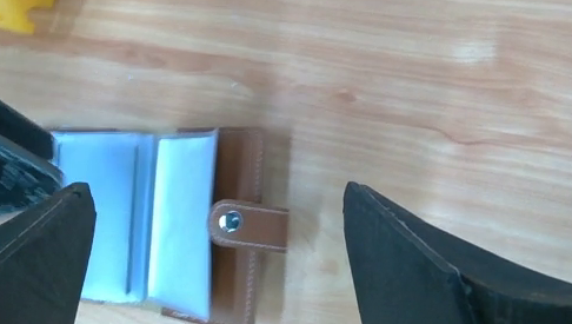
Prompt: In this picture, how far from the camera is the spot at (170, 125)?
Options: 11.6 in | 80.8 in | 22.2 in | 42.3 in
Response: 11.6 in

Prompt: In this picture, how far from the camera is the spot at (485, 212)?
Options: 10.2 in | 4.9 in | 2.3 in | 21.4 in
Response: 10.2 in

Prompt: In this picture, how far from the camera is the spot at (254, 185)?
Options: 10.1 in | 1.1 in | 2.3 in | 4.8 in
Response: 10.1 in

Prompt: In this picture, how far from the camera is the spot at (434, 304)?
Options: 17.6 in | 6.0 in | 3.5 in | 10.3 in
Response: 3.5 in

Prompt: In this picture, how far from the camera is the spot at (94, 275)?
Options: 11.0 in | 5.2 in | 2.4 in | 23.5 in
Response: 11.0 in

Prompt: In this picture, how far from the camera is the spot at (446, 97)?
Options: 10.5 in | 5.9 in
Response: 10.5 in

